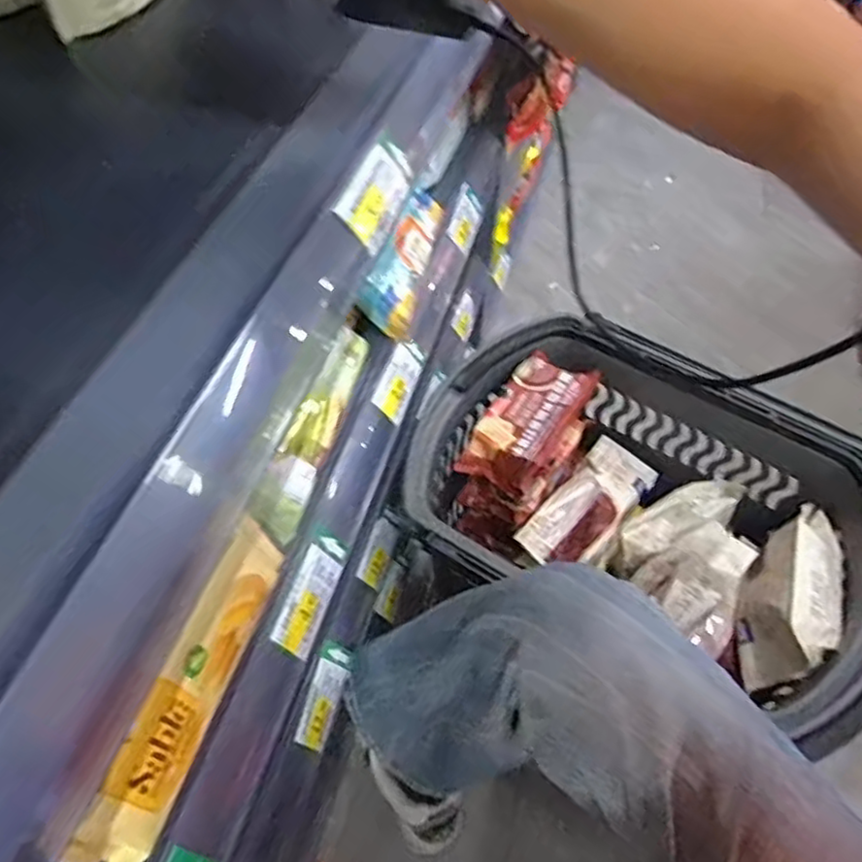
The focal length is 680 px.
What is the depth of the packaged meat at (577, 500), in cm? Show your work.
Opposite edges: (633, 454), (536, 563)
Physical span ≈ 17.1 cm
Apparent span = √((633 - 536)² + (563 - 454)²) = 146 px
Depth = focal length × physical span / apparent span = 680 × 17.1 / 146 = 79.6 cm
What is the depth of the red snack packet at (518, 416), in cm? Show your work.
Opposite edges: (591, 371), (514, 497)
Physical span ≈ 16.7 cm
Apparent span = √((591 - 514)² + (497 - 371)²) = 148 px
Depth = focal length × physical span / apparent span = 680 × 16.7 / 148 = 76.7 cm
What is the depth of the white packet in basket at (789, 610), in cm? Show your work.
Opposite edges: (801, 506), (801, 679)
Physical span ≈ 17.4 cm
Apparent span = 679 - 506 = 173 px
Depth = focal length × physical span / apparent span = 680 × 17.4 / 173 = 68.4 cm
